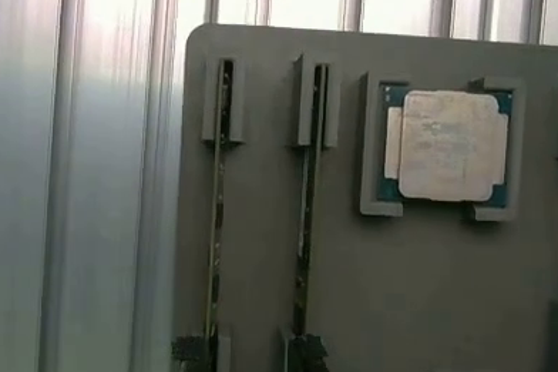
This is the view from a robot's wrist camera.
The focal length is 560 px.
For a person standing where the camera is and facing the same way, which hand, left or right, is nearer to the square silver processor?
Answer:
Right.
Suppose a robot must pull the square silver processor, not push it, so it lines up with the image centre. Which side of the square silver processor should the gripper hold, left or right?
Answer:
Left.
